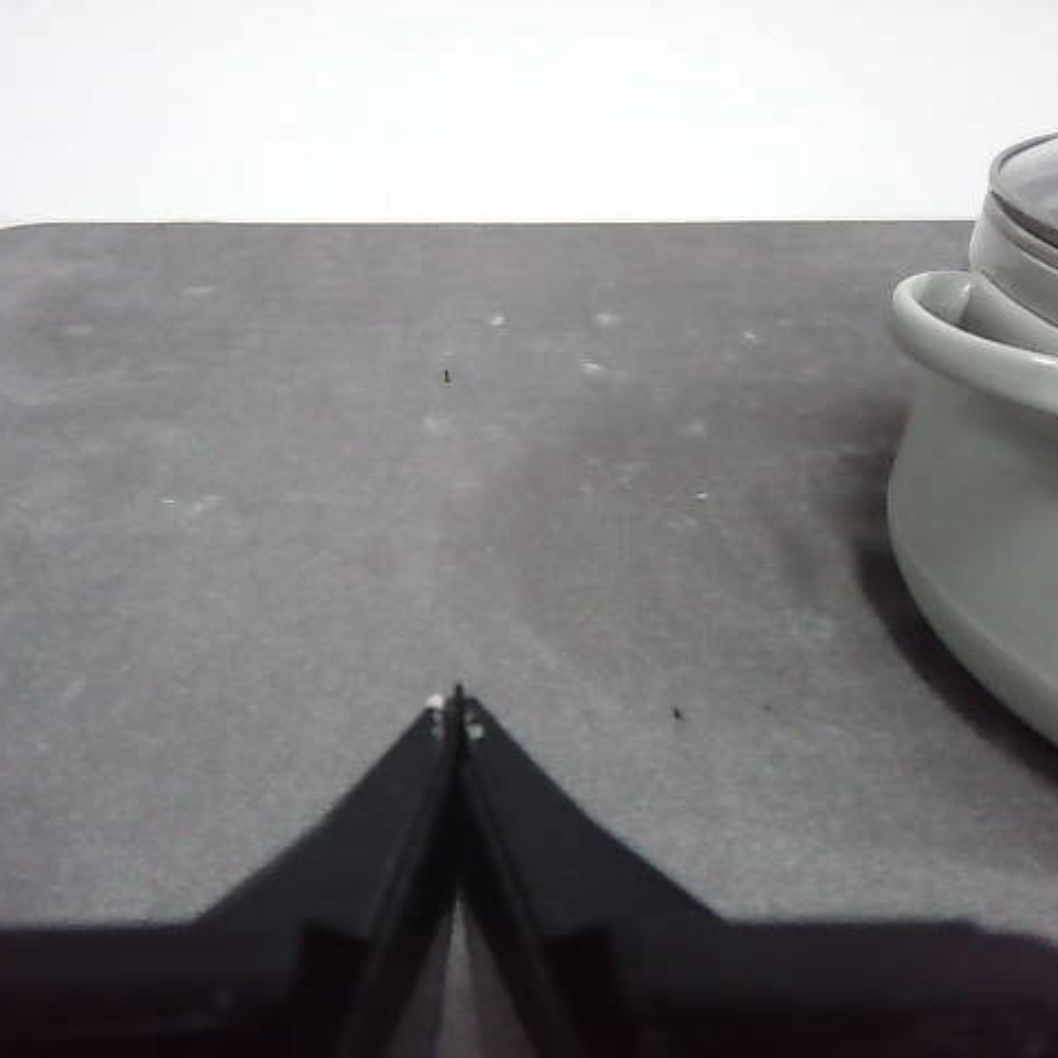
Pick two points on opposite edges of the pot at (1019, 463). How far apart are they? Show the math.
True size ~ 17.4 cm
Edges: (1016, 148), (1016, 710)
Size in pixels = 710 - 148 = 562 px
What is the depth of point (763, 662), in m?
0.326
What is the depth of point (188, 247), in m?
0.715
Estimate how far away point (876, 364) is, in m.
0.531
